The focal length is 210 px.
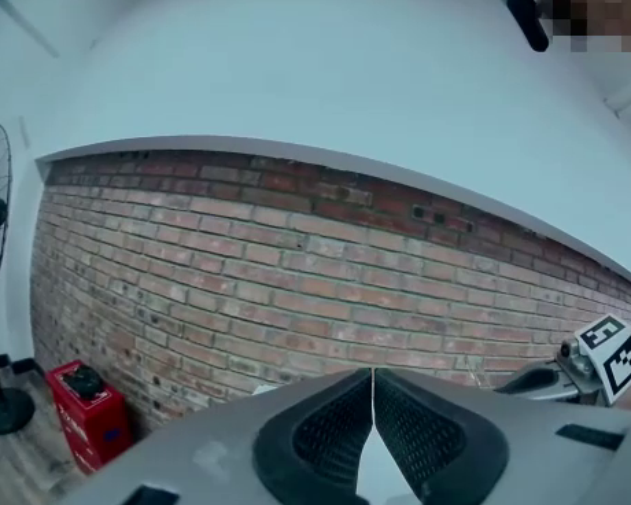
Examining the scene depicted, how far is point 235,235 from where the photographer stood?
0.658m

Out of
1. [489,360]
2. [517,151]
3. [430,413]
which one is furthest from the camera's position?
[489,360]

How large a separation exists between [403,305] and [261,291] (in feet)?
1.425

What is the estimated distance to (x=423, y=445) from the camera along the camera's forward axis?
2.03 inches

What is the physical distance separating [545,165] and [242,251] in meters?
1.097

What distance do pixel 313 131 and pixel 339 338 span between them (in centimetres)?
58.1

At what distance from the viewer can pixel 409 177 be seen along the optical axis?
51.7cm

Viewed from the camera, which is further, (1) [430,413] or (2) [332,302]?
(2) [332,302]

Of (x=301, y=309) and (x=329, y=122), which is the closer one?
(x=329, y=122)

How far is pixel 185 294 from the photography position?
658mm

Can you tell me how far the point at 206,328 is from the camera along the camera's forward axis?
2.093ft

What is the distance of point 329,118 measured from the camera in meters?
0.512

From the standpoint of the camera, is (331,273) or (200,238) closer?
(331,273)

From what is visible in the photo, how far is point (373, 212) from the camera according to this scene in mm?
616

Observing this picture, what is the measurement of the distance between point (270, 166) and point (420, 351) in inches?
30.12

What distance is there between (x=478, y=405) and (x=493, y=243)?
2.501ft

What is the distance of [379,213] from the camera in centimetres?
61.4

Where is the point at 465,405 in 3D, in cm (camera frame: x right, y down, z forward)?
(4.9, 5.4, 4.8)

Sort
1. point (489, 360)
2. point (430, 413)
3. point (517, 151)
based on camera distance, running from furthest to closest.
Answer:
point (489, 360)
point (517, 151)
point (430, 413)

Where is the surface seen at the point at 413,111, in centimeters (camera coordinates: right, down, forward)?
(26.0, -41.7, 49.5)

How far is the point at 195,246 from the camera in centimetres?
67.1

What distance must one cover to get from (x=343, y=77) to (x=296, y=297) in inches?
26.54

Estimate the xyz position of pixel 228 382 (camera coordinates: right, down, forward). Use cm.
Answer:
(-30.3, 41.2, 61.0)
